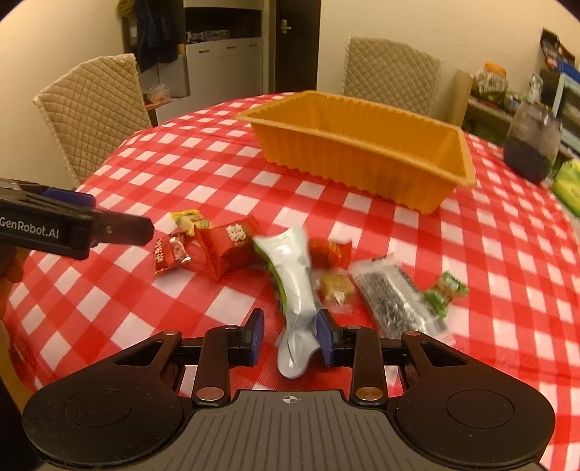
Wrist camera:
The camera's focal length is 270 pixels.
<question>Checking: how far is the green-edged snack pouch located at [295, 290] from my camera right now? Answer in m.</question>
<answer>0.141 metres.</answer>
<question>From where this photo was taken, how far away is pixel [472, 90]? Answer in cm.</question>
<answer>83.3 centimetres or so.</answer>
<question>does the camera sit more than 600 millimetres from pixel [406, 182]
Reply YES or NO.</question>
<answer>NO</answer>
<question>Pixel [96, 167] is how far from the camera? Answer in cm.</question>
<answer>That's 76.1 centimetres.</answer>
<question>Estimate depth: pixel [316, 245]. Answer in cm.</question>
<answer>Its depth is about 19.9 centimetres.</answer>
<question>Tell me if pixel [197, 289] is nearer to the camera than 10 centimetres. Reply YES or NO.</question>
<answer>NO</answer>
